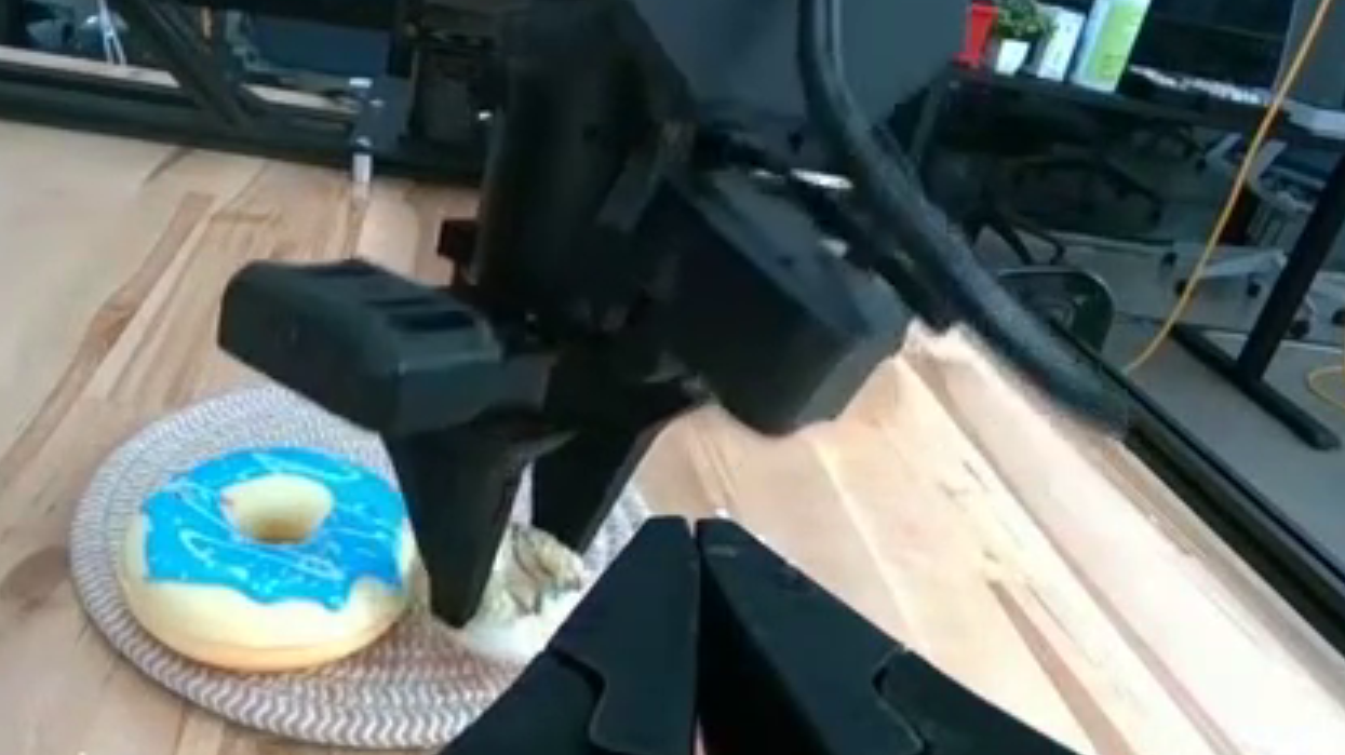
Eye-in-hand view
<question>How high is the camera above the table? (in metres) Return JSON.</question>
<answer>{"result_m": 0.232}</answer>
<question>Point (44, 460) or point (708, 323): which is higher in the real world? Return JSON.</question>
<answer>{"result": "point (708, 323)"}</answer>
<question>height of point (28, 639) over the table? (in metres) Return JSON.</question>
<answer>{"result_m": 0.000}</answer>
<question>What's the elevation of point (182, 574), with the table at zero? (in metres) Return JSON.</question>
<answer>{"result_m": 0.034}</answer>
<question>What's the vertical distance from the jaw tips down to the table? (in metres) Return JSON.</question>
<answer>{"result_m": 0.167}</answer>
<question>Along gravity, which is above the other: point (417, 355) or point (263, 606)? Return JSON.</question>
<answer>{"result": "point (417, 355)"}</answer>
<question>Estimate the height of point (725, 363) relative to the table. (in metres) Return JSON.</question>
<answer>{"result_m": 0.128}</answer>
